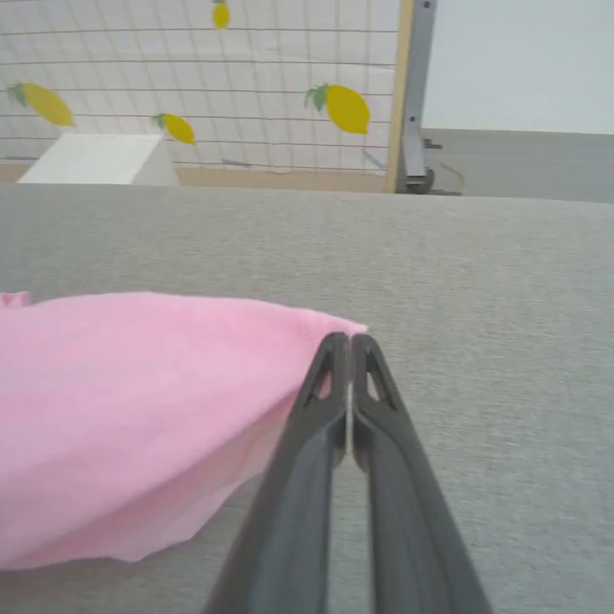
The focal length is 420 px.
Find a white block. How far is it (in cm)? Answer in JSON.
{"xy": [89, 159], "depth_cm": 80.9}
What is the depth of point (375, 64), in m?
0.709
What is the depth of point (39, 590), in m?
0.170
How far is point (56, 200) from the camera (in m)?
0.356
